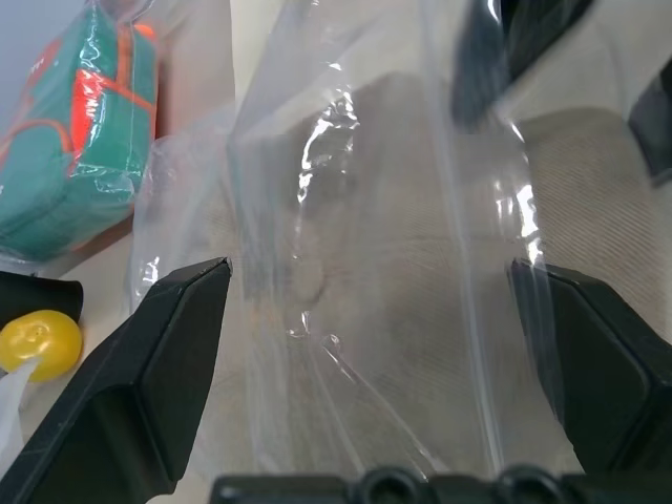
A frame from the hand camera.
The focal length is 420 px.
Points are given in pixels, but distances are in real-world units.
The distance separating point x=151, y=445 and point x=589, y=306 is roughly 0.079m.
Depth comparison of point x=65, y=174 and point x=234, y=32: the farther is point x=234, y=32.
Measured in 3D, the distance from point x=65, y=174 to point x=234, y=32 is 0.207m.
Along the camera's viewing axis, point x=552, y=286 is 0.086m out.
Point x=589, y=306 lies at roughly 0.075m from the camera.
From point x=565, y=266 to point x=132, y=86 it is 0.397m.
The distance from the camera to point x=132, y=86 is 0.377m.
